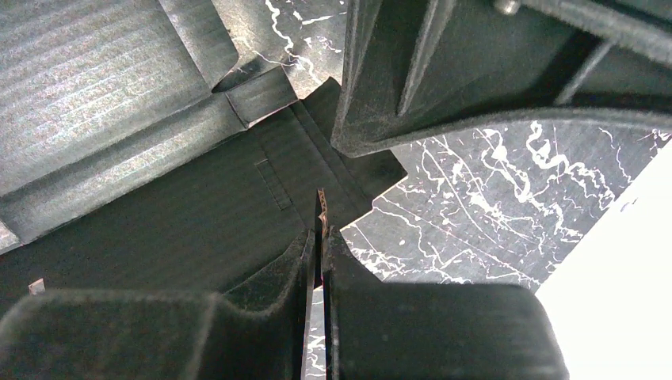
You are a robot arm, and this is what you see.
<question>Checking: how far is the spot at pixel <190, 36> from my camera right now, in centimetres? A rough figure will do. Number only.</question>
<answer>18</answer>
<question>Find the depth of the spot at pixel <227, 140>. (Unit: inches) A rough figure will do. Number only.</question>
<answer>8</answer>
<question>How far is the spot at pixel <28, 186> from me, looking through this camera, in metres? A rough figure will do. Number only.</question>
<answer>0.18</answer>
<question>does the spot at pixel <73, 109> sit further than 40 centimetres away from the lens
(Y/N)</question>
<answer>N.</answer>
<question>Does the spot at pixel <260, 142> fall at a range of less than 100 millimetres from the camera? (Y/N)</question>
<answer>N.</answer>
